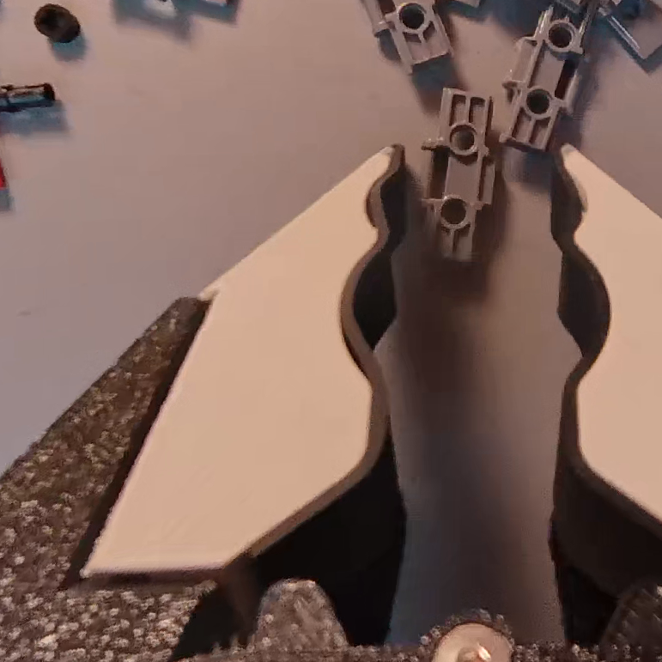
<question>Give me the direct distance from the surface at (38, 635) to the surface at (161, 489). [m]</question>
<answer>0.015</answer>
<question>From the camera's point of view, is the surface at (240, 370) or the surface at (38, 635) farther away?</question>
<answer>surface at (240, 370)</answer>
<question>Who's closer to the camera, the surface at (534, 407) or the surface at (63, 620)?</question>
<answer>surface at (63, 620)</answer>
<question>Judging from the image, how far is the surface at (111, 400) from the surface at (240, 370) in m?</question>
<answer>0.014</answer>
<question>Give me the depth of the surface at (111, 400). [m]</question>
<answer>0.089</answer>
<question>Looking at this photo, what's the depth of the surface at (161, 489) in m?</question>
<answer>0.078</answer>
<question>What distance separates the surface at (534, 407) from the surface at (63, 620) in m?</question>
<answer>0.106</answer>
